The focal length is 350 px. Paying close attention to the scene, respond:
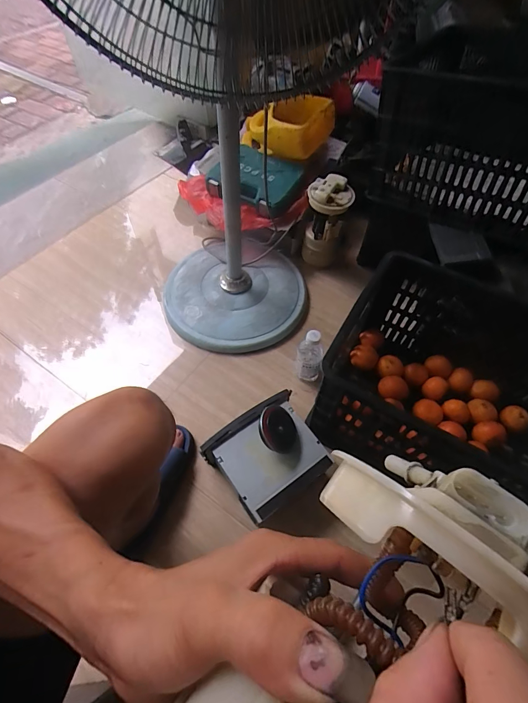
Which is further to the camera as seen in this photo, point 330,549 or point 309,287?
point 309,287

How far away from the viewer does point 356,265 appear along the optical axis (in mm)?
1043

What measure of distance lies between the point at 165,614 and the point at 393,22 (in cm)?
60.3

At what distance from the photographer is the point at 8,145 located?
143.9cm

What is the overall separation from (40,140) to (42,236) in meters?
0.739

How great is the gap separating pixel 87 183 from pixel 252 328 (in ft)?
2.778

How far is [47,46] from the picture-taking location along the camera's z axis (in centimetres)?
173.4

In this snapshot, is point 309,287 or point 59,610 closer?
point 59,610

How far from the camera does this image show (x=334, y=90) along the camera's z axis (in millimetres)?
876

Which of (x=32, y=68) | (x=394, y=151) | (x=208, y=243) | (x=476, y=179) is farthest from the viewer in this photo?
(x=32, y=68)

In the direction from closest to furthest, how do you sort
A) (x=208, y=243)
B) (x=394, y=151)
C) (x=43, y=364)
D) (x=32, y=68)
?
(x=394, y=151) < (x=43, y=364) < (x=208, y=243) < (x=32, y=68)

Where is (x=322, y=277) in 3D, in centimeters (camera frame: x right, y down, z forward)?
(17.7, -22.3, 103.8)

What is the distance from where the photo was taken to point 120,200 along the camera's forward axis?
3.702ft

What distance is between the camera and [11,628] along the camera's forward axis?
28.9 cm

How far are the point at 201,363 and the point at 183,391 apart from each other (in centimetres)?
8.5

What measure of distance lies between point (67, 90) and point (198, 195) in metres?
1.285

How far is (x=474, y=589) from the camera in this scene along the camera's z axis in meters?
0.129

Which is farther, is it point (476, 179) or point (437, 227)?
point (437, 227)

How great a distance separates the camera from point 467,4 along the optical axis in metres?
0.752

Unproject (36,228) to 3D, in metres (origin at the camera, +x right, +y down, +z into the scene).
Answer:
(-0.742, -0.402, 1.131)

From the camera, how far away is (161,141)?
131.6cm

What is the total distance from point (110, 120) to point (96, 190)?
2.144 ft

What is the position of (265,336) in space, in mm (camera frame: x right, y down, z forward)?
(5, -39, 890)
